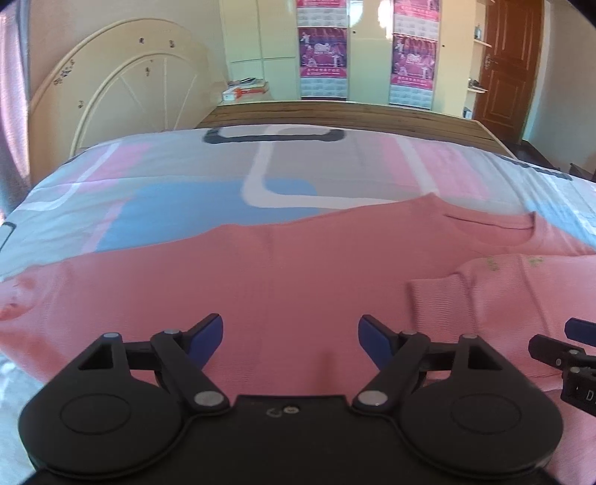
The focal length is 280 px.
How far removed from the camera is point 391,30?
1.573m

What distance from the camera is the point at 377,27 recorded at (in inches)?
62.09

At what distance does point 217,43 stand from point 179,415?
7.885ft

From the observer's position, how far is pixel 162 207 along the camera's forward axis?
1.057ft

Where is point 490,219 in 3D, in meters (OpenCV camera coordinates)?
(0.250, -0.043, 0.283)

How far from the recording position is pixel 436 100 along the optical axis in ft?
6.406

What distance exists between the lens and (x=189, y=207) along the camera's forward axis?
1.048 feet

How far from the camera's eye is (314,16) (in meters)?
1.586

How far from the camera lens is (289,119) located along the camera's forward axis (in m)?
1.499

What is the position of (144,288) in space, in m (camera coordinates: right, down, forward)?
(-0.140, 0.034, 0.236)

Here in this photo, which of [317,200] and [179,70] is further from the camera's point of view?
[179,70]

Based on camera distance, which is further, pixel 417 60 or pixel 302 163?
pixel 417 60

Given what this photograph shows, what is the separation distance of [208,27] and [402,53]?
154.6 centimetres

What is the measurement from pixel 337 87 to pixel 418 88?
72.1 cm

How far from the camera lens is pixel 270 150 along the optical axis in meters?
0.407

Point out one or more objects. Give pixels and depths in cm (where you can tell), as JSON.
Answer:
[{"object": "wooden footboard", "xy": [335, 116], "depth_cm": 150.3}, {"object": "brown door", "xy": [510, 63]}, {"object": "cream arched headboard", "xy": [123, 101], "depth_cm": 85.6}, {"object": "pink knit sweater", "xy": [283, 272], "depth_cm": 24.1}]

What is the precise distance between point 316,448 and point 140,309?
22.6 centimetres

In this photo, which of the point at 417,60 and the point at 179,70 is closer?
the point at 179,70
